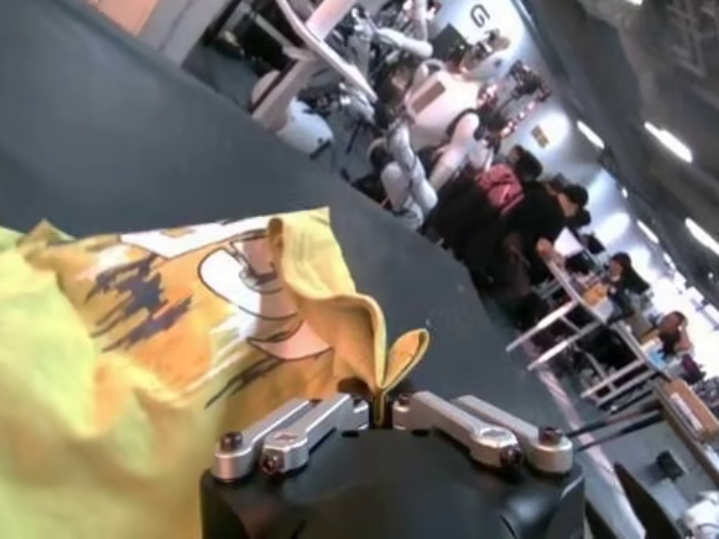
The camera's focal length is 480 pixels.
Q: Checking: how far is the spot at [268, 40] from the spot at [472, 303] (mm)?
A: 3424mm.
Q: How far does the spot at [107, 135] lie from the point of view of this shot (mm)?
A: 353mm.
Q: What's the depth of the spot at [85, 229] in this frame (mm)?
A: 282mm.
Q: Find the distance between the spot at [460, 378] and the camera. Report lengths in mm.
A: 579mm.
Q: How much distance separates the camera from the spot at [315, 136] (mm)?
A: 2981mm.
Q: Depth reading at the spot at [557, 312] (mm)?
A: 3611mm.
